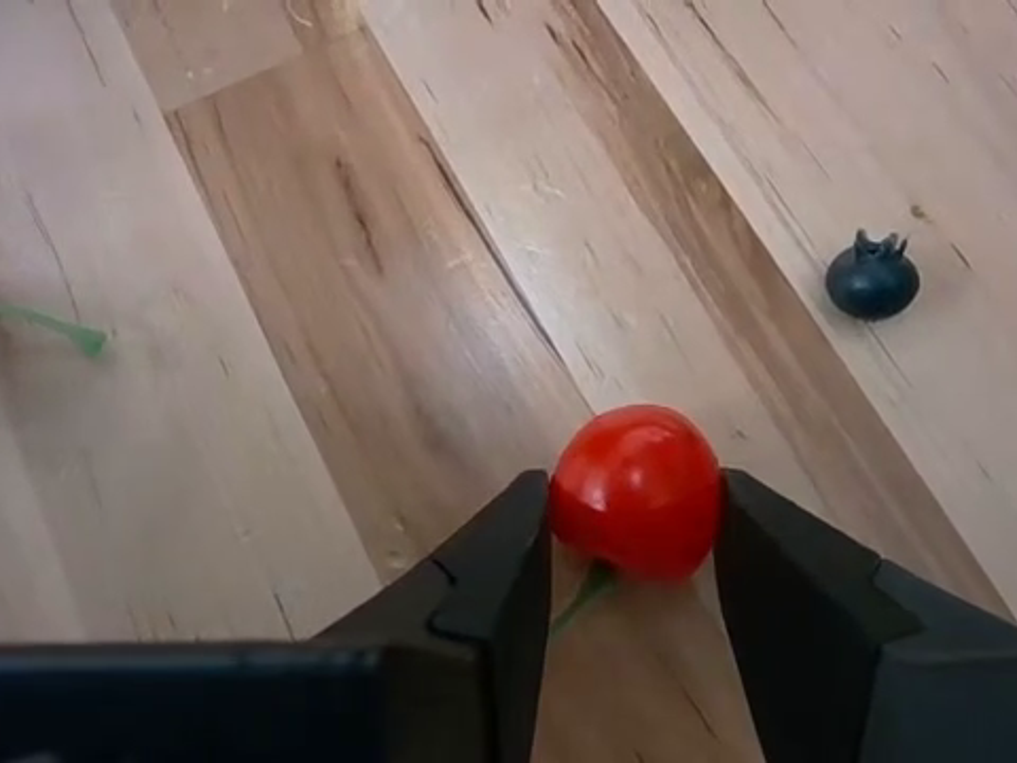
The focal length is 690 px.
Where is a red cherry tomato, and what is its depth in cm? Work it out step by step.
Position in the image: (634, 490)
Opposite edges: (614, 565), (666, 410)
Size in the image = √((666 − 614)² + (565 − 410)²) = 163 px
Real size ≈ 2.5 cm
Distance = focal length × real size / size in the image = 690 × 2.5 / 163 = 10.6 cm
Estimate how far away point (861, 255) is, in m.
0.119
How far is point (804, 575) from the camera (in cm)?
7.3
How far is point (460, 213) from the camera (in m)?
0.128
